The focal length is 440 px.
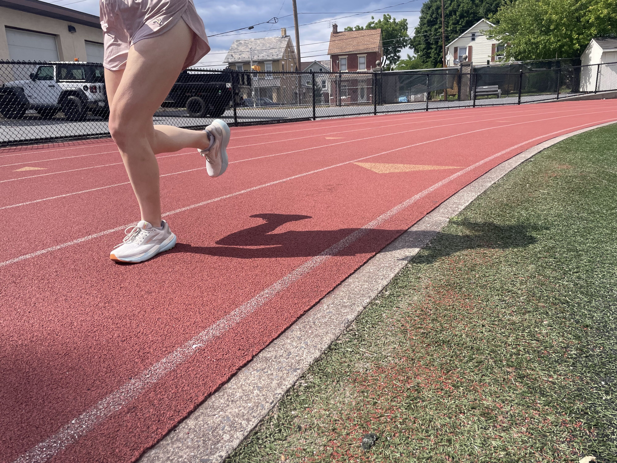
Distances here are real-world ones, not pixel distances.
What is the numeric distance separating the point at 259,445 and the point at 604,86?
40.3 metres

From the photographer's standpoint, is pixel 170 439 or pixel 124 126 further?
pixel 124 126

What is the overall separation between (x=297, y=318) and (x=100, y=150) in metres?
8.24

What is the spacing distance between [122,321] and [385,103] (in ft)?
74.0

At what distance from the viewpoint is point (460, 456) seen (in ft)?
4.16

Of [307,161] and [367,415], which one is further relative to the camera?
[307,161]

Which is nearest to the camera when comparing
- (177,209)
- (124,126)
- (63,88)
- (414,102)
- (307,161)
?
(124,126)

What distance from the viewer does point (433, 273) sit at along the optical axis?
251 cm

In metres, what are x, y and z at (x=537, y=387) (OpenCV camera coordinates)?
(0.79, 0.54, 1.52)

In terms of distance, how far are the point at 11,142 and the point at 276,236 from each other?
9.42 m

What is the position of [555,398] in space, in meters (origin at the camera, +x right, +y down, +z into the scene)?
(0.83, 0.56, 1.47)

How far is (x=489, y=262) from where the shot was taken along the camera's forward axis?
2621 millimetres

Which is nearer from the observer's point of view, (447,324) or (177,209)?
(447,324)

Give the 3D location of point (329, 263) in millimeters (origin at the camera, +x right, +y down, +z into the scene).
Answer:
(131, 202, 2725)

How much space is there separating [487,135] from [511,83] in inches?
906

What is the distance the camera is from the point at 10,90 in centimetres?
1409

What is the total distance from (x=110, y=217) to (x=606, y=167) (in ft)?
17.9

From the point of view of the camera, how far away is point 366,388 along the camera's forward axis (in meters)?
1.56

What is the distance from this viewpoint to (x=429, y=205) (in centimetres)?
396

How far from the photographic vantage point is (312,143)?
8992 mm

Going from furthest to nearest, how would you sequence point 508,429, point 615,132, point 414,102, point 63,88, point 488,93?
point 488,93
point 414,102
point 63,88
point 615,132
point 508,429

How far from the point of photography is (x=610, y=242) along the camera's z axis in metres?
2.86

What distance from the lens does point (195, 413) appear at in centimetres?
148
